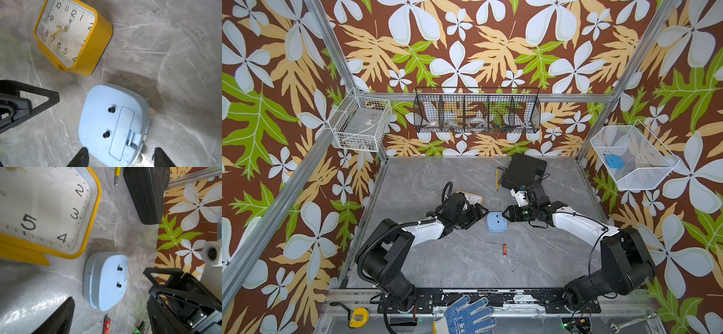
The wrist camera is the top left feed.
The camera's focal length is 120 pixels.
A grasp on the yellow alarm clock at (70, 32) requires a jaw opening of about 4 inches.
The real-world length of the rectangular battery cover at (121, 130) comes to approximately 2 inches.
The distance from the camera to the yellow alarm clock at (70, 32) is 8 inches.
